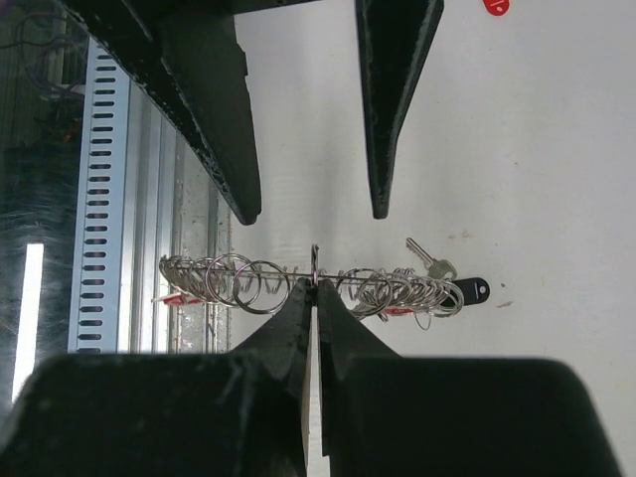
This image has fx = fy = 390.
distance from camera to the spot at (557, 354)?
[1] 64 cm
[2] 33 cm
[2]
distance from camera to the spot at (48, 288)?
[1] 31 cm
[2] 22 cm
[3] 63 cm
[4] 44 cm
[1]
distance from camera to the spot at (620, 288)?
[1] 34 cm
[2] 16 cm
[1]
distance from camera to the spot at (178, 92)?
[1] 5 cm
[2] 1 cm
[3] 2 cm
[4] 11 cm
[4]
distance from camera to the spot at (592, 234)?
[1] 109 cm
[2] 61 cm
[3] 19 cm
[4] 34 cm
[4]
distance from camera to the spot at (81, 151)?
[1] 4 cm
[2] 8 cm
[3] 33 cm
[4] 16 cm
[3]
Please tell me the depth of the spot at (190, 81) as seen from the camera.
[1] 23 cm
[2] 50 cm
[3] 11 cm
[3]
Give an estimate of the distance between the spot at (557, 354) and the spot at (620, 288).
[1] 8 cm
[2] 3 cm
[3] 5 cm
[1]
